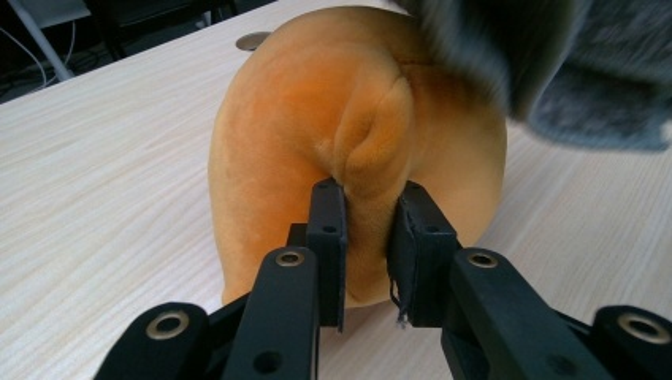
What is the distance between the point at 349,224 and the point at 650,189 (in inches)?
8.81

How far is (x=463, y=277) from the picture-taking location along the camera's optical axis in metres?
0.07

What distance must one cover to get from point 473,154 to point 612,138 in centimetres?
4.5

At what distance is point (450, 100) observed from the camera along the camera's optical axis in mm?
108

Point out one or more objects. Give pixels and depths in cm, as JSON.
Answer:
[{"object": "orange plush toy", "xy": [357, 143], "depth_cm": 9.2}]

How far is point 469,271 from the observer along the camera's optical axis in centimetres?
6.6

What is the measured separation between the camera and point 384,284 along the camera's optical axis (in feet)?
0.35

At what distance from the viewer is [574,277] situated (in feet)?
0.57

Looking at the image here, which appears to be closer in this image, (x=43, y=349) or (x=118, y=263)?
(x=43, y=349)

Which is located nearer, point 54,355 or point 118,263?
point 54,355

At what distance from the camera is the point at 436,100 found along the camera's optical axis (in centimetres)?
10.5

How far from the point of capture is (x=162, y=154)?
258 millimetres

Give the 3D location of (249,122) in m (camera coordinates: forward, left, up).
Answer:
(0.104, 0.026, 0.021)

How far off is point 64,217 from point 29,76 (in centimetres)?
221.3

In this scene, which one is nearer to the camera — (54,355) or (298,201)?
(298,201)

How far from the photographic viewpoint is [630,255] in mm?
183

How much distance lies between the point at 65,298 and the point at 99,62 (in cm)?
216.2

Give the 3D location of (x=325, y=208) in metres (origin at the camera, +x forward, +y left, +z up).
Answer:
(0.086, 0.003, -0.004)
